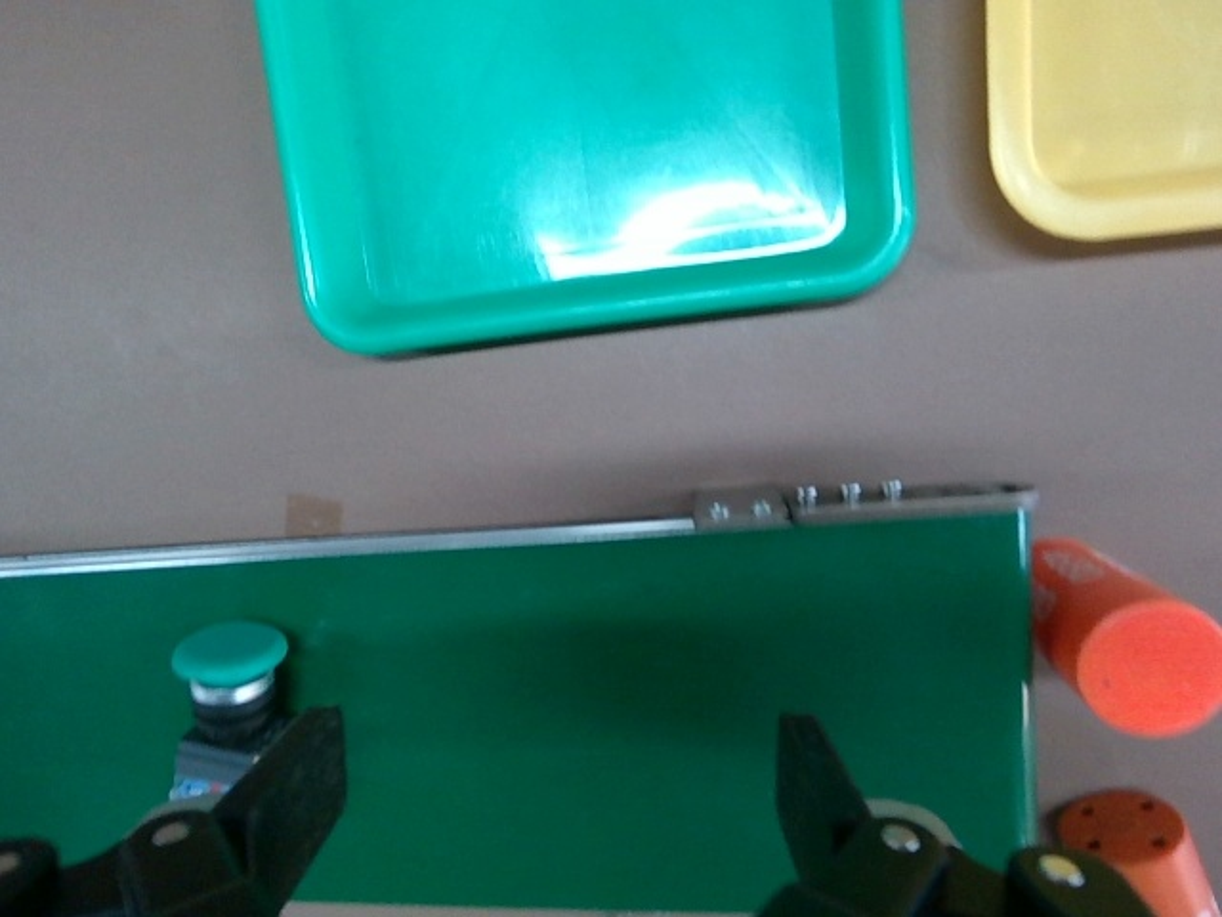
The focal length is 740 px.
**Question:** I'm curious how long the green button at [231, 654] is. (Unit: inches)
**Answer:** 1.7 inches

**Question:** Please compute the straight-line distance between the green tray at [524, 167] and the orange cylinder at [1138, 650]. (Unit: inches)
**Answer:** 11.5 inches

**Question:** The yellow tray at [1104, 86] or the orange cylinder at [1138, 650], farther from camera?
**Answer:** The yellow tray

